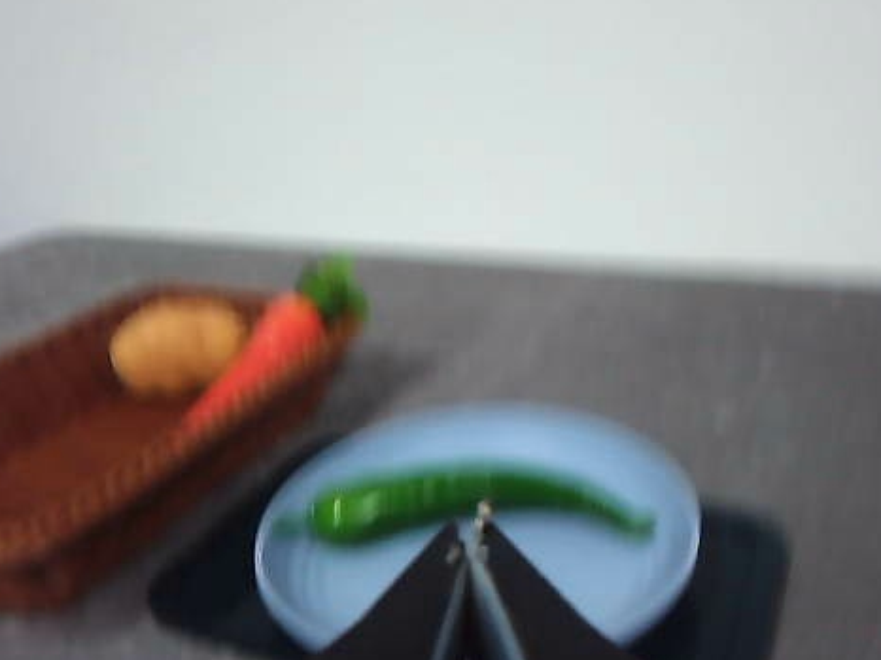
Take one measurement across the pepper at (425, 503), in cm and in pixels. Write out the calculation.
Real size: about 14.8 cm
Edges: (310, 507), (612, 497)
Apparent size = sqrt((612 - 310)^2 + (507 - 497)^2) = 302 px
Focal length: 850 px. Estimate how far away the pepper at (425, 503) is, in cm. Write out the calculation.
Depth = focal length * real size / apparent size = 850 * 14.8 / 302 = 41.7 cm
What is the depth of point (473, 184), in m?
0.808
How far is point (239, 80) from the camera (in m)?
0.845
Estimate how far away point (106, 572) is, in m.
0.409
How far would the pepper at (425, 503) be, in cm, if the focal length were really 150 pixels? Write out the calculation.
Depth = focal length * real size / apparent size = 150 * 14.8 / 302 = 7.4 cm
